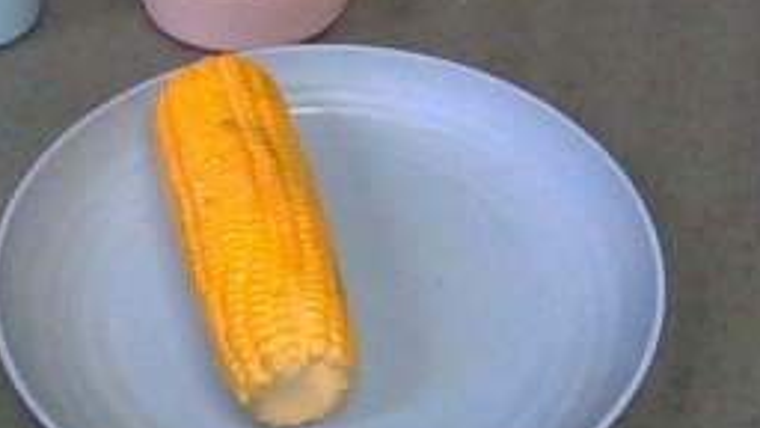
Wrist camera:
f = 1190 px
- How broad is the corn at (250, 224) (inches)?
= 1.9
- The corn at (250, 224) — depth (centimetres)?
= 37.2
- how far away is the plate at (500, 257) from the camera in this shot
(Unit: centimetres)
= 41.9
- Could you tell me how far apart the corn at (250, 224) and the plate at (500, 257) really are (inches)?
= 3.9
